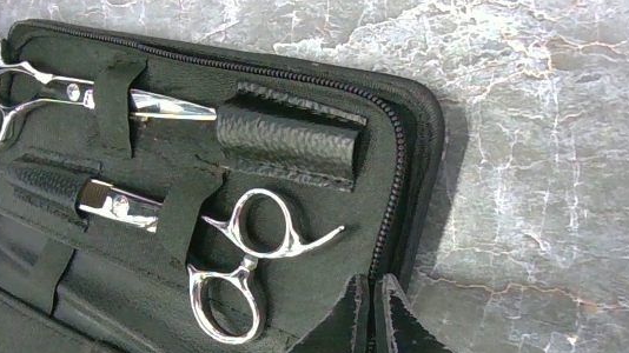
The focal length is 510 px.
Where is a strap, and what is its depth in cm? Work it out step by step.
Pixel: (111, 88)
Edge pixels: (108, 149), (122, 54)
Size in pixels = sqrt((122 - 108)^2 + (149 - 54)^2) = 96 px
True size ≈ 3.8 cm
Depth = focal length * true size / size in pixels = 510 * 3.8 / 96 = 20.2 cm
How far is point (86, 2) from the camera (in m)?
0.224
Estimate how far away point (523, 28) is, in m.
0.149
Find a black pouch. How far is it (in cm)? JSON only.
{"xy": [55, 295], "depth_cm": 21.6}
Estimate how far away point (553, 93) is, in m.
0.146
